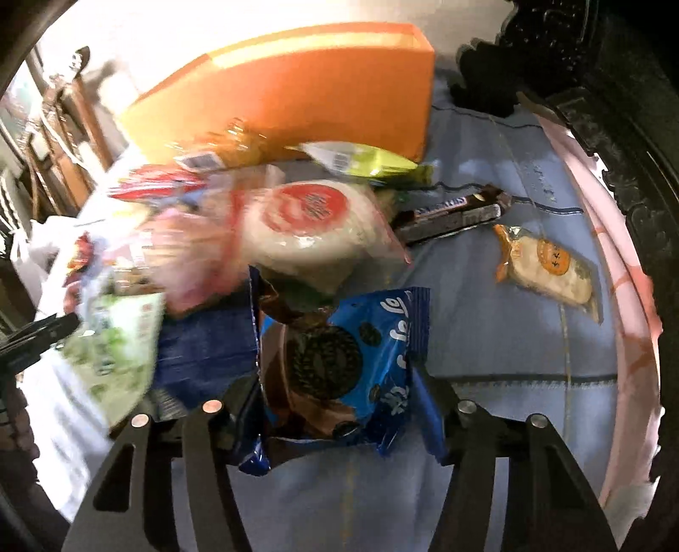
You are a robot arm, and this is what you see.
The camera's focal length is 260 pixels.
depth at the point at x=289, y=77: 0.150 meters
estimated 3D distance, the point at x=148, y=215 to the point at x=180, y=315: 0.132 meters
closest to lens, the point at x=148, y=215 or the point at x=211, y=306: the point at x=211, y=306
